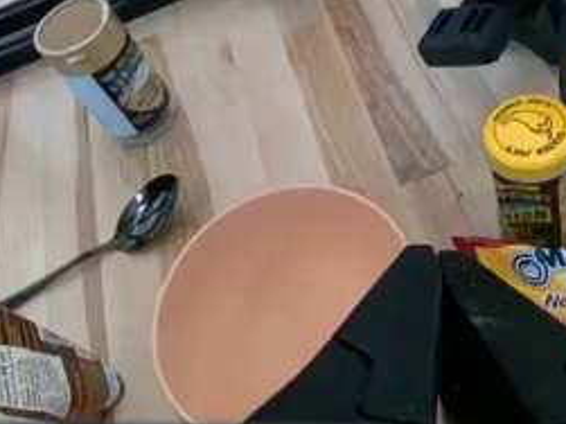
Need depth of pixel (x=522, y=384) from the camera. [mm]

64

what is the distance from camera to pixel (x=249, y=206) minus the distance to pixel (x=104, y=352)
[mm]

-70

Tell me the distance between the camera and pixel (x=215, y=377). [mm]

438

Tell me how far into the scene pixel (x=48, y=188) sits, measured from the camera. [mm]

611

